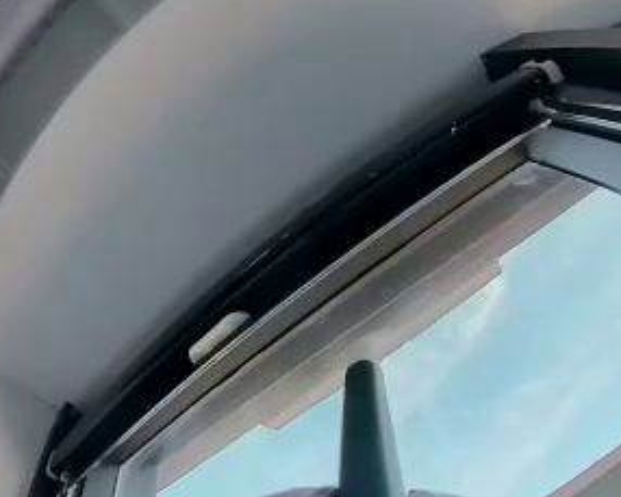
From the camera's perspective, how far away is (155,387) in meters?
0.318

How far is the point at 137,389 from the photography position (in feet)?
1.057

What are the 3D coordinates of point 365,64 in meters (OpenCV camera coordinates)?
(0.054, -0.205, 0.356)

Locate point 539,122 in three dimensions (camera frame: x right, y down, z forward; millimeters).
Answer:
(201, -127, 261)

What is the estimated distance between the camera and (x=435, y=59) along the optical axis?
358mm

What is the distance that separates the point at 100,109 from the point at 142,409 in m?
0.322

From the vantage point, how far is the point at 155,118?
35.2 centimetres

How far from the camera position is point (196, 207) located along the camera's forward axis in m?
0.392

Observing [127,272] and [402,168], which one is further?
[127,272]

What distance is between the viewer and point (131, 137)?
1.166 feet

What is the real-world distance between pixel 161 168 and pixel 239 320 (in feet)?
0.653

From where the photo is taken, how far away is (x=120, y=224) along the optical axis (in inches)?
15.20

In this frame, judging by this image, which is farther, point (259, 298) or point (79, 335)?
point (79, 335)

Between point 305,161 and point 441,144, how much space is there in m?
0.164

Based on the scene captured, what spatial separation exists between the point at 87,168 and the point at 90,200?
1.46 inches

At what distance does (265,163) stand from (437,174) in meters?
0.194

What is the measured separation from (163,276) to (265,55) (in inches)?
10.98

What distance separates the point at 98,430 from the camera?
33.1 cm

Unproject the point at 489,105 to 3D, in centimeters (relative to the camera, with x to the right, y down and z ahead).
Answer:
(15.0, -13.4, 26.6)

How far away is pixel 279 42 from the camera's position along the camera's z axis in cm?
34.0
